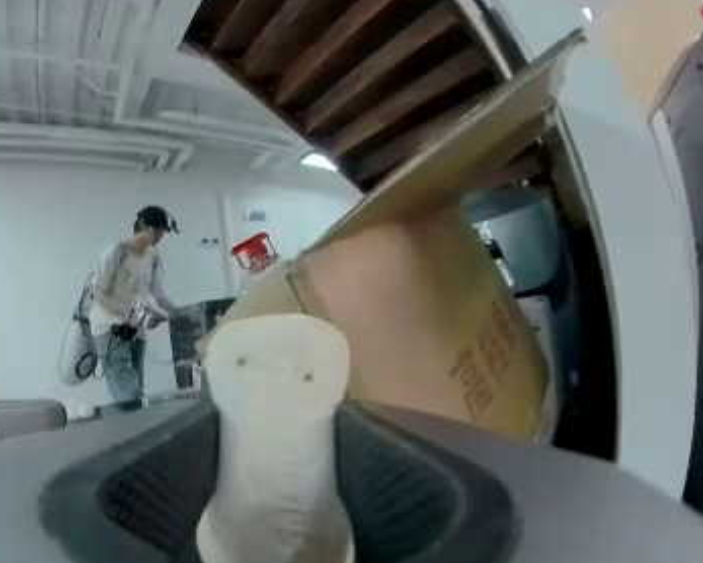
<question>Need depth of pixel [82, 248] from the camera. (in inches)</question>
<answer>Approximately 73 in</answer>
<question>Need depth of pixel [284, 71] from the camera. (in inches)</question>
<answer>Approximately 66 in</answer>
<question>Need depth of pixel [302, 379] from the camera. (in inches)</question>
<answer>Approximately 4 in</answer>
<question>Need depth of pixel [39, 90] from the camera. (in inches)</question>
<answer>Approximately 49 in</answer>
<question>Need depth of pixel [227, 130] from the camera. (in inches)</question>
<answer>Approximately 91 in</answer>
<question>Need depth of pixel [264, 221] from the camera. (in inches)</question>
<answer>Approximately 129 in</answer>
